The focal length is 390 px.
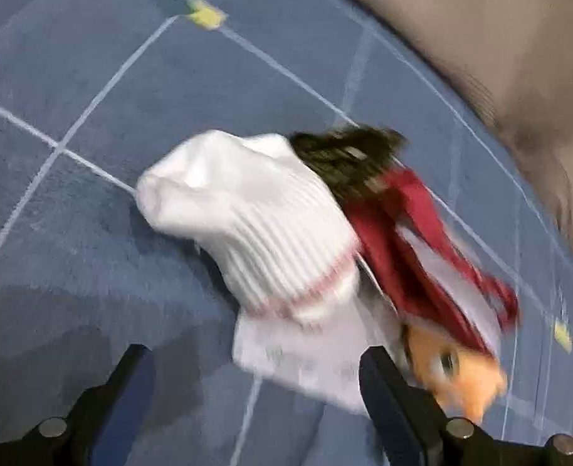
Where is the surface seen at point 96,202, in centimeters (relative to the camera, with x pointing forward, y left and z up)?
(15.1, 8.1, 1.4)

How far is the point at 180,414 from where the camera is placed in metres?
0.143

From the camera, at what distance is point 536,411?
0.325 metres

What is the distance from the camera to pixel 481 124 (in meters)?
0.396

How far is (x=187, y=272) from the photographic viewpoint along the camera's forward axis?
0.542 feet

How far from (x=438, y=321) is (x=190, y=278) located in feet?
0.381

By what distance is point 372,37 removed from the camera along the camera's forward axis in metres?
0.314

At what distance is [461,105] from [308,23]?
205 millimetres

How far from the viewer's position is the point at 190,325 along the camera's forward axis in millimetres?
159

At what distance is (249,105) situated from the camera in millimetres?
213

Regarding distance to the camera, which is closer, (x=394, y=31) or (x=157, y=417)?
(x=157, y=417)

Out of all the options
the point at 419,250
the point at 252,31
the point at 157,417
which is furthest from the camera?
the point at 252,31

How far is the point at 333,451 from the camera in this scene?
0.584ft

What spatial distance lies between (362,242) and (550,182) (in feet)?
1.395

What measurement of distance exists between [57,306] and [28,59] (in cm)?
12.4

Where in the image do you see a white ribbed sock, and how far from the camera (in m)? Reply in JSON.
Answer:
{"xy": [256, 221], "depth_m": 0.140}

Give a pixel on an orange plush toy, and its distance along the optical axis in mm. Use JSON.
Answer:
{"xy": [457, 370], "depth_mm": 184}

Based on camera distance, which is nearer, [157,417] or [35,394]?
[35,394]

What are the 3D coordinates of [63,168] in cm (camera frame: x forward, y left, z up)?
(14.6, 9.6, 2.9)
